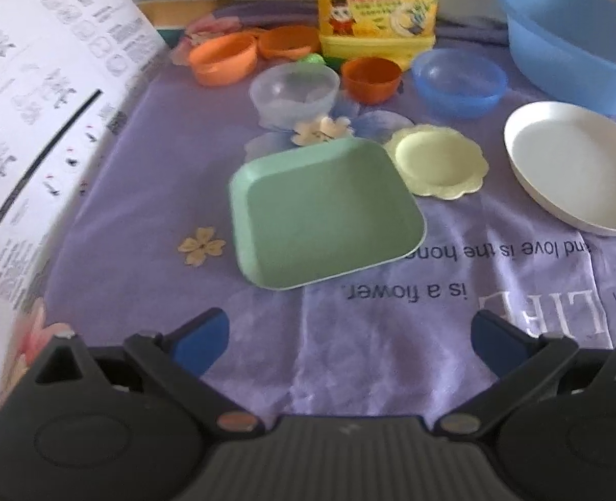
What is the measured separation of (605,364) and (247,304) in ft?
0.753

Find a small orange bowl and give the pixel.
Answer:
(371, 79)

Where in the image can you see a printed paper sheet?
(13, 122)

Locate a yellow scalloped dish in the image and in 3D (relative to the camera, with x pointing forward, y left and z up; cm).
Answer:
(439, 161), at (32.5, -11.9, 8.1)

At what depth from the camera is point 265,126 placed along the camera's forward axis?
0.381 metres

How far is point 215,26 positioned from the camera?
1.702 ft

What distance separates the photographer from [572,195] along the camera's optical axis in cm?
28.4

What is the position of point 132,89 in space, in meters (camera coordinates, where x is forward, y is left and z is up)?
(0.497, 0.273, 0.237)

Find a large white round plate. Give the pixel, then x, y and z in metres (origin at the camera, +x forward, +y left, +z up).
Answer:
(584, 168), at (0.300, -0.276, 0.078)

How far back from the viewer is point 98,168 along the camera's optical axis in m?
0.386

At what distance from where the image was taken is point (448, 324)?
23.8cm

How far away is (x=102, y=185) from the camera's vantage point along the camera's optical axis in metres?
0.365

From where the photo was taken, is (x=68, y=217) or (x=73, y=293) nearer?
(x=73, y=293)

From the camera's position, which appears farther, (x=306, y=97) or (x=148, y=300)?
(x=306, y=97)

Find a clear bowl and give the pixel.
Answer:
[293,94]

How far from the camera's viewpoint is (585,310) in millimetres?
225

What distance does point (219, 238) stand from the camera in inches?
12.02

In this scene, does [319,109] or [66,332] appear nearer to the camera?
[66,332]

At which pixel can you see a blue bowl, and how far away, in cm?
(459, 81), 38.2 cm

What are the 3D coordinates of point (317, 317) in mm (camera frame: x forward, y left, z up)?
(254, -6, -46)

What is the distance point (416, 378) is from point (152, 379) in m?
0.183

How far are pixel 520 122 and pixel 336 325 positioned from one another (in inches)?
11.19

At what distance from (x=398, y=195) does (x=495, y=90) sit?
180mm
